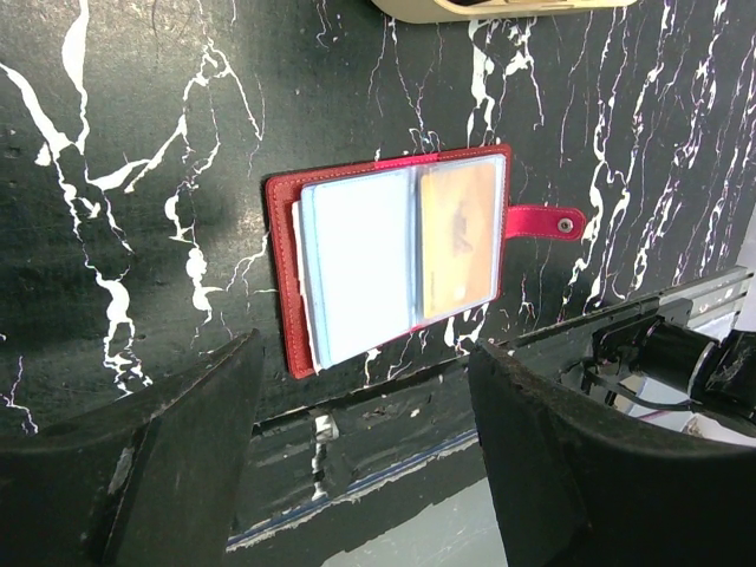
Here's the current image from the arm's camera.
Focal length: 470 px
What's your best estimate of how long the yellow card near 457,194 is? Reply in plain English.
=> The overall length of the yellow card near 457,194 works out to 8.8 cm.
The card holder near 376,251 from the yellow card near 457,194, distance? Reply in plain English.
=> As the crow flies, the card holder near 376,251 to the yellow card near 457,194 is 6.1 cm.
